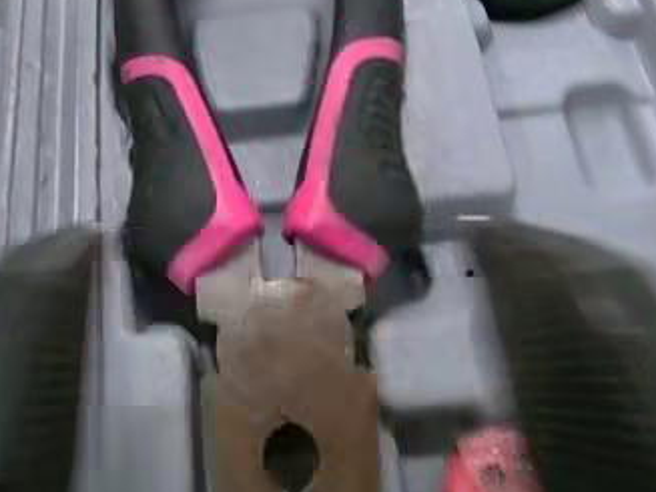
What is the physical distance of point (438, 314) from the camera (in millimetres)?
138

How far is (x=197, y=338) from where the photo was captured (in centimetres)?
13.4

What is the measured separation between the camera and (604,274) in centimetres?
8.6

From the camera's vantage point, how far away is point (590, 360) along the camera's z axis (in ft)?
0.260

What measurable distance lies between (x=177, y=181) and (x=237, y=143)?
0.079ft

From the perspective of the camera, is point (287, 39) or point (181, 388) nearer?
point (181, 388)

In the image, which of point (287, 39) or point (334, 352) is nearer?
point (334, 352)

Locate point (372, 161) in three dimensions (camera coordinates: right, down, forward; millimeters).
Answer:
(7, -14, 135)

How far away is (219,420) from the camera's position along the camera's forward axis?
121 mm

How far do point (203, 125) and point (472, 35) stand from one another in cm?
5.8

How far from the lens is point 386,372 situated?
133mm

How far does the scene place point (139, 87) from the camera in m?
0.142

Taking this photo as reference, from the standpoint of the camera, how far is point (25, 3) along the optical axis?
15.4 cm

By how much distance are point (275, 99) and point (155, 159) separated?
0.032m

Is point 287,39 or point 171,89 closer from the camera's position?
point 171,89

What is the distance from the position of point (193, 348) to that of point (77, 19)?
0.075 metres

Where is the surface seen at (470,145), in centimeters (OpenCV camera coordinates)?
(2.6, -1.9, 14.9)

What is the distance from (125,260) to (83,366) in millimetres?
42

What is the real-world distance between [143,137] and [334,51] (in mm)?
39

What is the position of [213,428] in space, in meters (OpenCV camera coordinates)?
(-0.018, 0.028, 0.122)

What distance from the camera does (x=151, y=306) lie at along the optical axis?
5.34 inches
